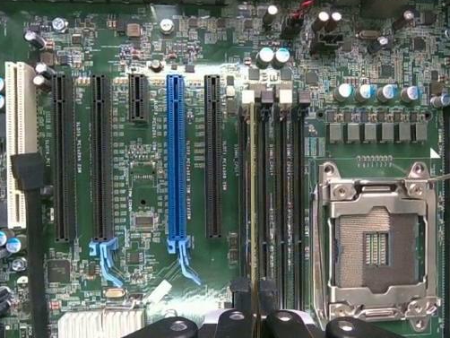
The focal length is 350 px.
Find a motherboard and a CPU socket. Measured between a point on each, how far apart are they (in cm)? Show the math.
Motherboard: at (217, 148), depth ≈ 19.8 cm
CPU socket: at (373, 224), depth ≈ 20.8 cm
Gap across the image ≈ 10.2 cm
Depth gap = 20.8 - 19.8 = 1.0 cm
Straight-line distance = √(gap across the image² + depth gap²) = √(10.2² + 1.0²) = 10.2 cm
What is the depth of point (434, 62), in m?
0.21
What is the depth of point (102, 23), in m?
0.20
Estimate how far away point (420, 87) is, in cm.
21.3
